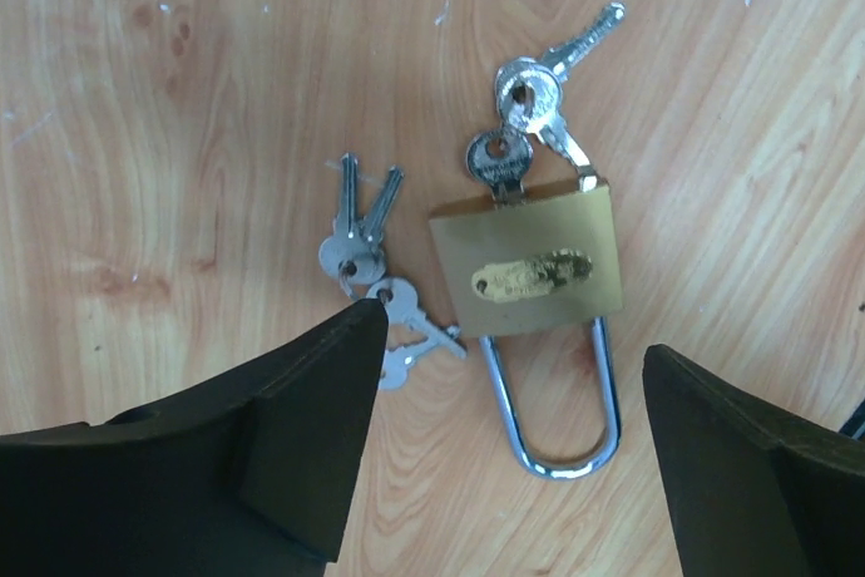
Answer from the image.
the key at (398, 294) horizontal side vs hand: left
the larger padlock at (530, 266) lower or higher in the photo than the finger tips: higher
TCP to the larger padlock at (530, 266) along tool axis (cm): 3.4
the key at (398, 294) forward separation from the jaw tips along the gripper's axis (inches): 1.4
